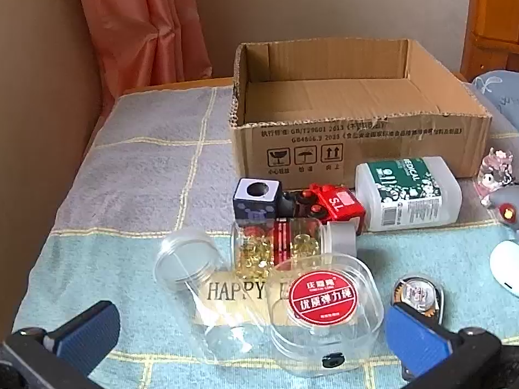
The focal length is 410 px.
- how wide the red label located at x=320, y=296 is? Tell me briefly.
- About 4.5 cm across.
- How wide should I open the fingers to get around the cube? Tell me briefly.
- 3.5 cm wide.
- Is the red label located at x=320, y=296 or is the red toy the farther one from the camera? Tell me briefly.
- The red toy.
